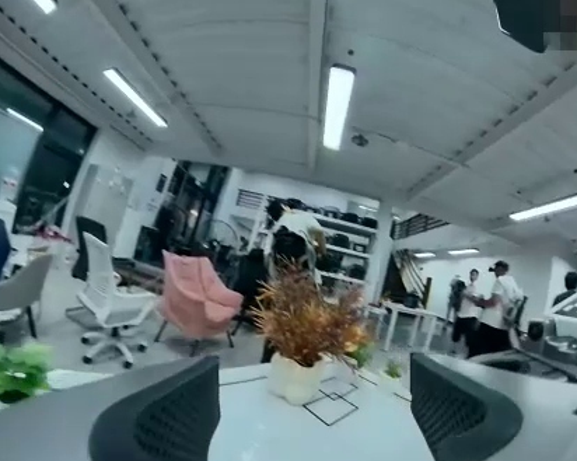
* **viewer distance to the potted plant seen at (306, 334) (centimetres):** 32
